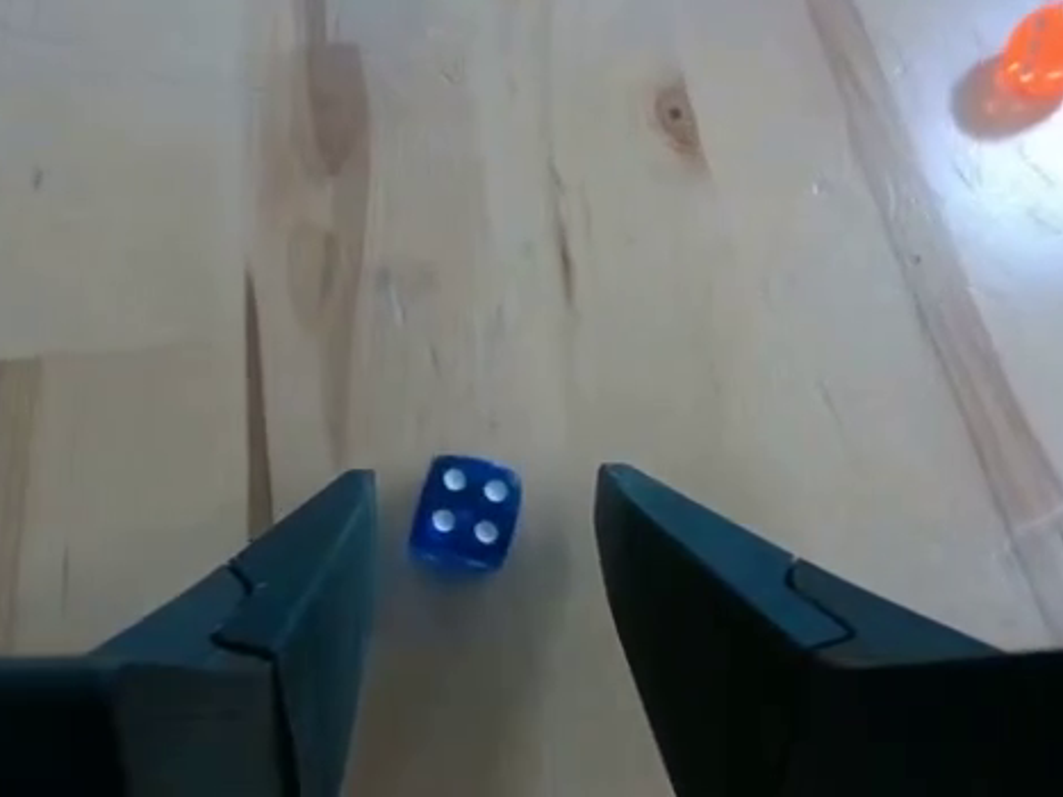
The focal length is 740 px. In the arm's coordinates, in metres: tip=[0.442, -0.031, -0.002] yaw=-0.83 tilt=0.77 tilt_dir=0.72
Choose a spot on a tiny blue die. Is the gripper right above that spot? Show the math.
Tiny blue die: pixel (463, 515)
Going straight down, the gripper lands at: (503, 510)
Error right in the picture ≈ -0.007 m
Error up in the picture ≈ -0.003 m
Picture right, in the arm's axes = (cos(yaw), sin(yaw)) = (cos(-0.83), sin(-0.83)) = (0.675, -0.738)
Picture up, in the arm's axes = (-sin(yaw), cos(yaw)) = (0.738, 0.675)
Move = error right * picture right + error up * picture up = -0.007 * (0.675, -0.738) + (-0.003) * (0.738, 0.675) = (-0.007, 0.003) m
Goal = tip + move = (0.442, -0.031) + (-0.007, 0.003) = (0.435, -0.028) m
Length of the move = sqrt((-0.007)^2 + 0.003^2) = 0.008 m
Lined up (within 0.02 m)? 0.008 < 0.02, so yes
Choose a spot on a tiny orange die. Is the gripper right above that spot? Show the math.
Tiny orange die: pixel (1061, 44)
Going straight down, the gripper lands at: (503, 510)
Error right in the picture ≈ 0.115 m
Error up in the picture ≈ 0.095 m
Picture right, in the arm's axes = (cos(yaw), sin(yaw)) = (cos(-0.83), sin(-0.83)) = (0.675, -0.738)
Picture up, in the arm's axes = (-sin(yaw), cos(yaw)) = (0.738, 0.675)
Move = error right * picture right + error up * picture up = 0.115 * (0.675, -0.738) + 0.095 * (0.738, 0.675) = (0.148, -0.021) m
Goal = tip + move = (0.442, -0.031) + (0.148, -0.021) = (0.590, -0.052) m
Length of the move = sqrt(0.148^2 + (-0.021)^2) = 0.149 m
Lined up (within 0.02 m)? 0.149 >= 0.02, so no
